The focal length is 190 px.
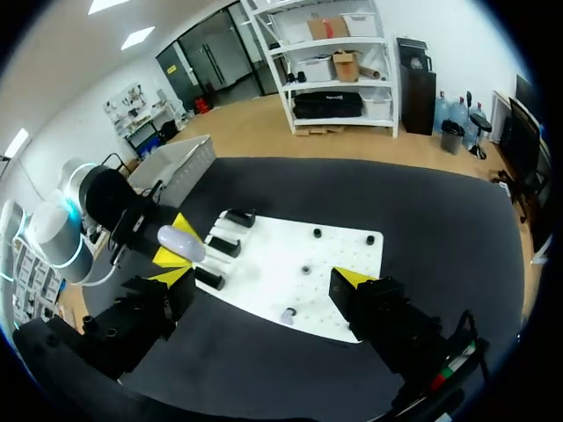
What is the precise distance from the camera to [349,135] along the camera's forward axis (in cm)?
166.0

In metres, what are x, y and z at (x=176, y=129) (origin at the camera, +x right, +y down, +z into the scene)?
(-2.092, -1.704, 3.576)

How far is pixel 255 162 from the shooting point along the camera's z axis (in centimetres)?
47.0

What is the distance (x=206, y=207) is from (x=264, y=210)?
15.0 cm

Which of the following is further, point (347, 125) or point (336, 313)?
point (347, 125)

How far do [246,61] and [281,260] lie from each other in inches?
158.53

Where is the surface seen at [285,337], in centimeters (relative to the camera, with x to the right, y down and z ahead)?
(2.0, 16.8, 19.4)

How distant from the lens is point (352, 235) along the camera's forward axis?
25.3cm

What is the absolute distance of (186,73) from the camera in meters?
3.31

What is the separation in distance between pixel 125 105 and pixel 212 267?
463.2 centimetres

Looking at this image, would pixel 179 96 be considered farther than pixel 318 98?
Yes

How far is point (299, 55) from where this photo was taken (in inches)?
60.88

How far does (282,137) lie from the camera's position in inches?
78.23

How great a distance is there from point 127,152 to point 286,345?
4300mm

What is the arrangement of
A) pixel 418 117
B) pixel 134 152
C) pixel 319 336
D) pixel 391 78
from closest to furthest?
pixel 319 336
pixel 391 78
pixel 418 117
pixel 134 152

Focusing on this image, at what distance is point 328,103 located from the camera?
1.61 meters

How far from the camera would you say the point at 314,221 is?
29.8 cm

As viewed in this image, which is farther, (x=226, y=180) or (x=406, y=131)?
(x=406, y=131)

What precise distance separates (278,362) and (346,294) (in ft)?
0.57

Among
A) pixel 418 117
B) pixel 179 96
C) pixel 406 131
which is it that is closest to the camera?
pixel 418 117

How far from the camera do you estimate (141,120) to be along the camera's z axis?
10.513 feet

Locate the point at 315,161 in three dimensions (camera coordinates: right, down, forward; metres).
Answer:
(0.102, -0.097, 0.397)

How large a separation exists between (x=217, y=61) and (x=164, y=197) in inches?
162.11
